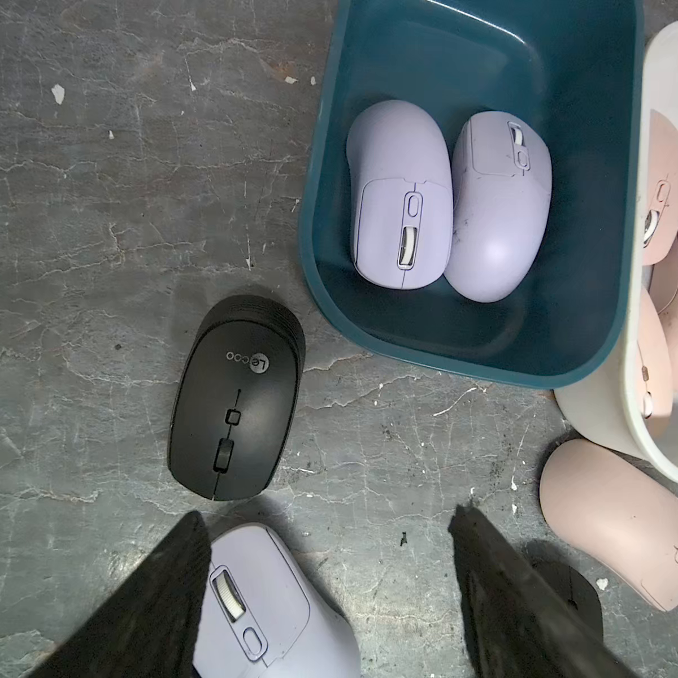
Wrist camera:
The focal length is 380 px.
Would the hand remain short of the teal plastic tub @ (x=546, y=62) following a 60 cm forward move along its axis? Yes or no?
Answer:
No.
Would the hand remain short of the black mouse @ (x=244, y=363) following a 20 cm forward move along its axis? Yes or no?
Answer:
No.
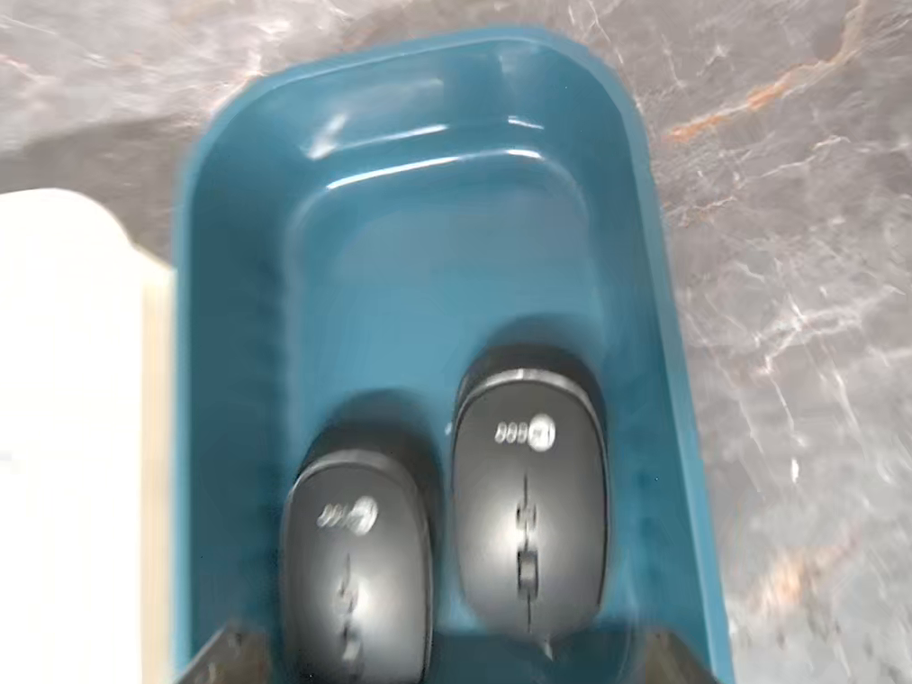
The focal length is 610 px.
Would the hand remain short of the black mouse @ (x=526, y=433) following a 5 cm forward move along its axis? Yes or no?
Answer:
Yes.
